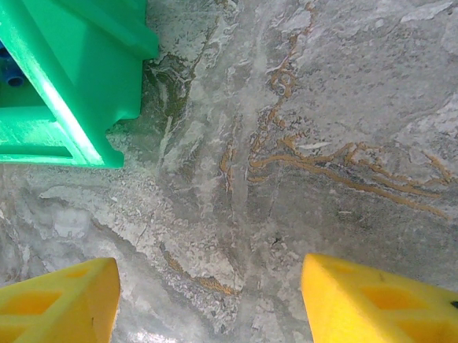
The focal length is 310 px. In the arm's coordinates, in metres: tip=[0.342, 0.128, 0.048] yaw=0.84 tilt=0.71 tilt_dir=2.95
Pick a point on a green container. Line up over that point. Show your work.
Green container: pixel (57, 52)
Where the gripper would land: (241, 254)
Gap right in the image ≈ -0.035 m
Gap up in the image ≈ 0.064 m
Image right, in the arm's axes = (cos(yaw), sin(yaw)) = (cos(0.84), sin(0.84)) = (0.667, 0.745)
Image up, in the arm's axes = (-sin(yaw), cos(yaw)) = (-0.745, 0.667)
Move = gap right × image right + gap up × image up = -0.035 × (0.667, 0.745) + 0.064 × (-0.745, 0.667) = (-0.071, 0.017) m
New position = tip + move = (0.342, 0.128) + (-0.071, 0.017) = (0.271, 0.145) m
Distance to move = √((-0.071)² + 0.017²) = 0.073 m
Lined up already (within 0.02 m)? 0.073 ≥ 0.02, so no
